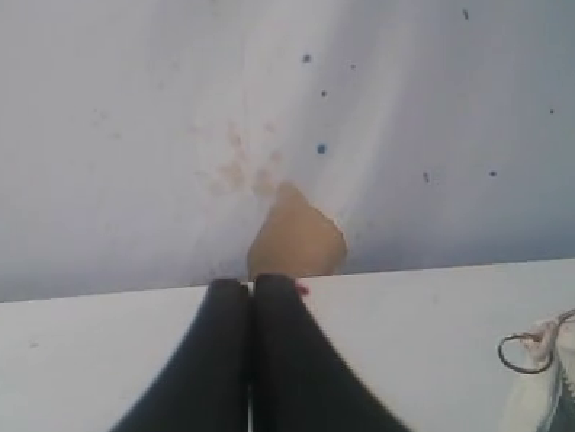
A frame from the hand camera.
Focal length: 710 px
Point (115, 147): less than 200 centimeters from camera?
yes
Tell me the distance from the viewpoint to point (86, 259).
85.1 centimeters
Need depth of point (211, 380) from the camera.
8.5 centimeters
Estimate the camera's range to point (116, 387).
65.3 centimeters
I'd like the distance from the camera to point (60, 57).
73.5 centimeters
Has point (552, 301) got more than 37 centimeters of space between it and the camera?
yes
